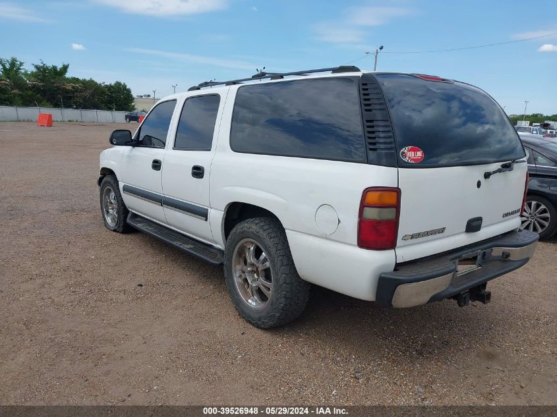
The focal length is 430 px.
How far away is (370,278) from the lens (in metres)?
2.56

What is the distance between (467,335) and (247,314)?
176cm

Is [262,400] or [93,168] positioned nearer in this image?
[262,400]

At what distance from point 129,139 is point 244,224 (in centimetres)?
235

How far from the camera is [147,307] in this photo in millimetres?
3797

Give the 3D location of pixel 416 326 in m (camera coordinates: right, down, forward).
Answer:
(1.13, 0.97, 3.55)

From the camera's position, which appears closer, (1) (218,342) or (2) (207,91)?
(1) (218,342)

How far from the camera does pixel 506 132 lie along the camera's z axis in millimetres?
3441

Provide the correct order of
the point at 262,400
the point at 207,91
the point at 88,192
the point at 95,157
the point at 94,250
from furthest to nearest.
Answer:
the point at 95,157, the point at 88,192, the point at 94,250, the point at 207,91, the point at 262,400

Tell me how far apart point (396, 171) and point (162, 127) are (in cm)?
295

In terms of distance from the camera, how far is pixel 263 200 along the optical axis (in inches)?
125

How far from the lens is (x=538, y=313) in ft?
12.6

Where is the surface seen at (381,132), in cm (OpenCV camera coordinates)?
(63, -46, 263)

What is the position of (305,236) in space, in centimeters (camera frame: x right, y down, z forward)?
(18, 19, 288)

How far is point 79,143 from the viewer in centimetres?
2178

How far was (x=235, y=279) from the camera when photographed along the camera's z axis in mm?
3598

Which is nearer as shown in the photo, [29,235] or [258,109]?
[258,109]

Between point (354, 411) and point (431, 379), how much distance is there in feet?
2.14

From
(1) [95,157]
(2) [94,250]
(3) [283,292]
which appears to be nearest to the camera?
(3) [283,292]

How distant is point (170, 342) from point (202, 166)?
4.94 feet

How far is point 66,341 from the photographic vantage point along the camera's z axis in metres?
3.20

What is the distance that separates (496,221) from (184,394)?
8.25 ft

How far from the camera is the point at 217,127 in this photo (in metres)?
3.80
